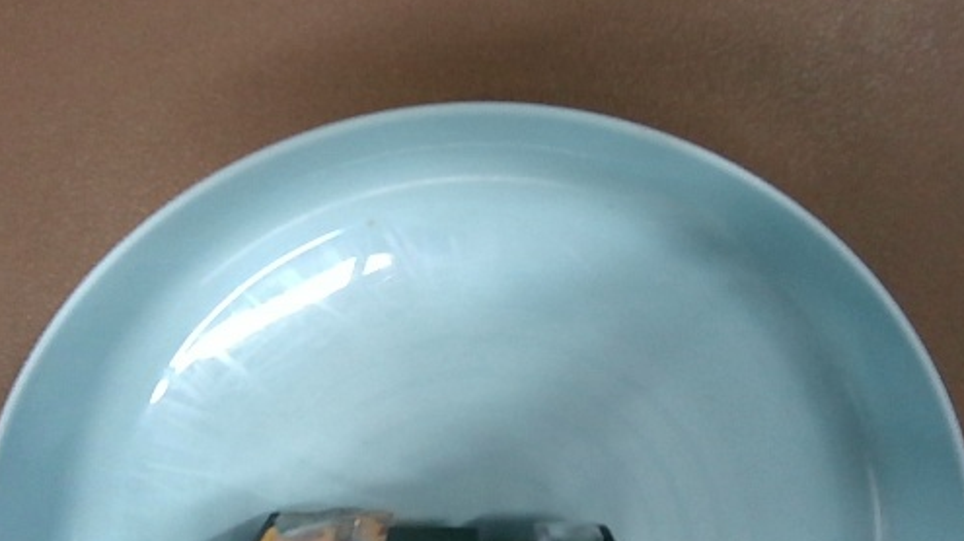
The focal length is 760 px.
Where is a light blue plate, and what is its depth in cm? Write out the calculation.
Position in the image: (433, 312)
Edges: (11, 395), (957, 424)
Span in pixels = √((957 − 11)² + (424 − 395)²) = 946 px
Real span ≈ 16.6 cm
Depth = focal length × real span / span in pixels = 760 × 16.6 / 946 = 13.3 cm
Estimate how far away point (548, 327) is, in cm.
13.9
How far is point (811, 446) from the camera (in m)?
0.145
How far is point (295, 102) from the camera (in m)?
0.139
